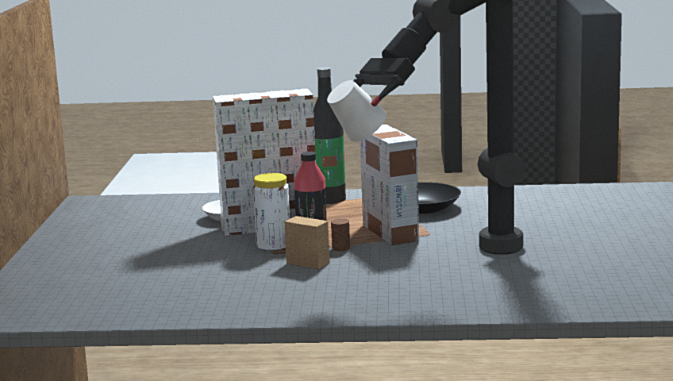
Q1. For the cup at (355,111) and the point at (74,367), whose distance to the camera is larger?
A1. the point at (74,367)

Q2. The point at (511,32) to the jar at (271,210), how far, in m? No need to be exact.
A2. approx. 0.6 m

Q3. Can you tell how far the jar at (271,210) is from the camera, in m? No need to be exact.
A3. approx. 2.4 m

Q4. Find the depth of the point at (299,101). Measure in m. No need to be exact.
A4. approx. 2.5 m

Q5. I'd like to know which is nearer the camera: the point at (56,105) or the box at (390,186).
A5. the box at (390,186)

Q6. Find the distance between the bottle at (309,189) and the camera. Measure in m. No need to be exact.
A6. approx. 2.5 m

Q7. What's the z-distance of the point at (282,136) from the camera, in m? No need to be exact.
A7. approx. 2.5 m

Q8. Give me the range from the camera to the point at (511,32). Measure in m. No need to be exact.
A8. approx. 2.3 m

